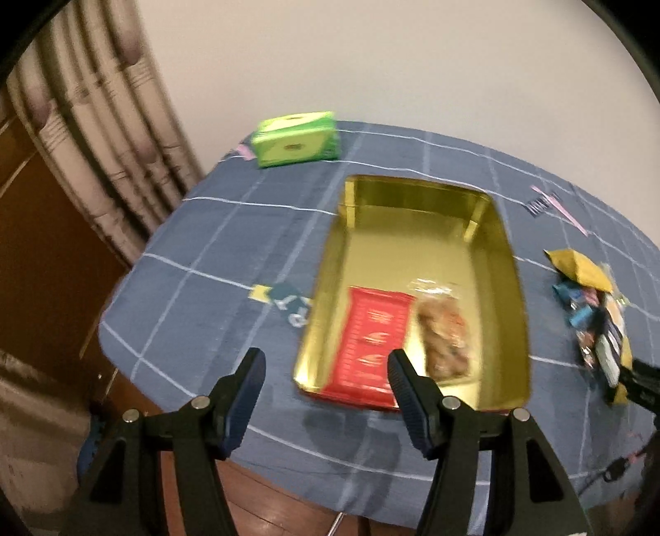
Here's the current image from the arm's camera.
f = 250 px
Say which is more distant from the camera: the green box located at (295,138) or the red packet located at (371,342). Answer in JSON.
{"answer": "green box"}
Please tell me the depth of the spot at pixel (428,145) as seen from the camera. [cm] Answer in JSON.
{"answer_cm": 39.2}
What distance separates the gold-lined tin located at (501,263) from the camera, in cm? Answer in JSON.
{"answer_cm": 21.4}
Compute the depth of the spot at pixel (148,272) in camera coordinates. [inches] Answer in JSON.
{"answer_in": 11.7}
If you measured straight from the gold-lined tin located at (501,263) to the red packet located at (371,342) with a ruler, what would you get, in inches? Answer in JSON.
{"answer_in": 6.3}
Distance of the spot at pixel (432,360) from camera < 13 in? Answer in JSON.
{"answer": true}
